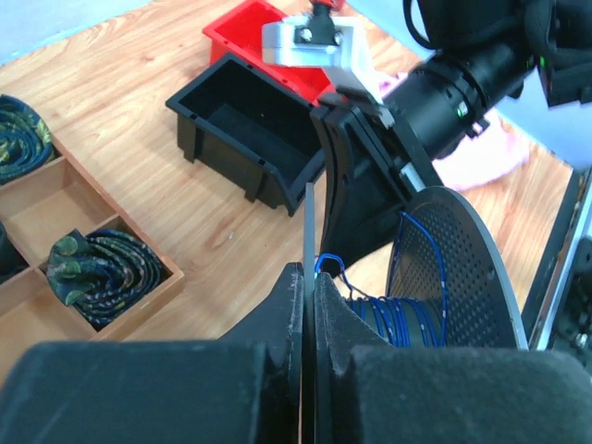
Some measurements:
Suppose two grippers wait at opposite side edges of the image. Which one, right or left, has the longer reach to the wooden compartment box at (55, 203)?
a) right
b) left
a
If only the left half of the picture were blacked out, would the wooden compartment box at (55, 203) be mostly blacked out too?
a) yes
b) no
a
